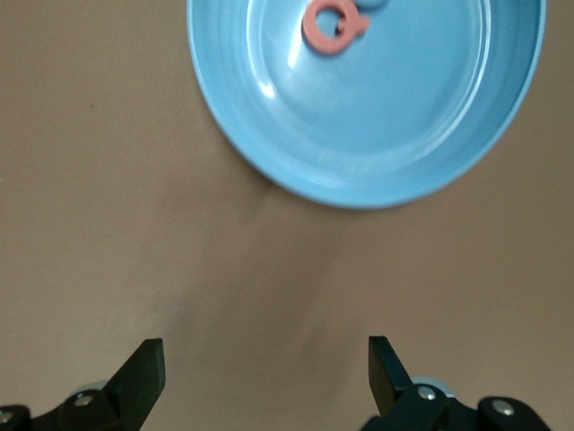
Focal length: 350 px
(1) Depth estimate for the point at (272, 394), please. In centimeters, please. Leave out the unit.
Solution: 25.9
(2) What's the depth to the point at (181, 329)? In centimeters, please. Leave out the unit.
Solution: 24.3
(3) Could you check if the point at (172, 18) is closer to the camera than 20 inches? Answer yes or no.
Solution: Yes
